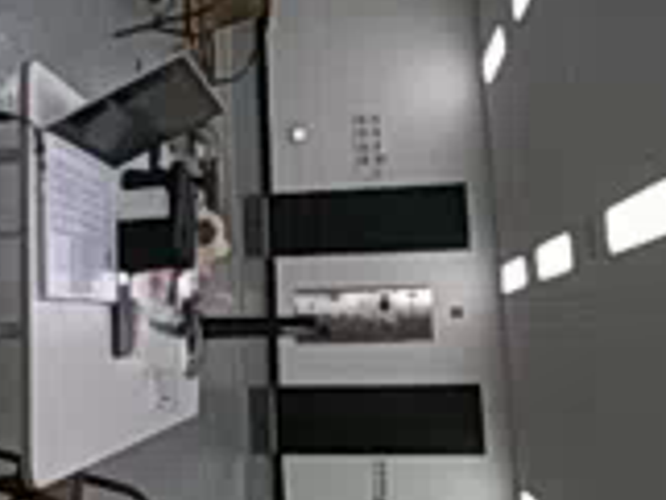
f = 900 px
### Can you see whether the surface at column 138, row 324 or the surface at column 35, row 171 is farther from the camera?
Looks like the surface at column 138, row 324.

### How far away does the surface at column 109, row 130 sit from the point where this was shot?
The surface at column 109, row 130 sits about 1.35 m away.

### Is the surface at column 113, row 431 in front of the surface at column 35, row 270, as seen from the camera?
nope

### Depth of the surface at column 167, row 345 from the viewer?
1.89 m, roughly.

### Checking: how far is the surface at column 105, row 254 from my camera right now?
About 1.48 m from the camera.

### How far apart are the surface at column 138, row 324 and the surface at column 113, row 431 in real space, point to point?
That's roughly 0.22 m.

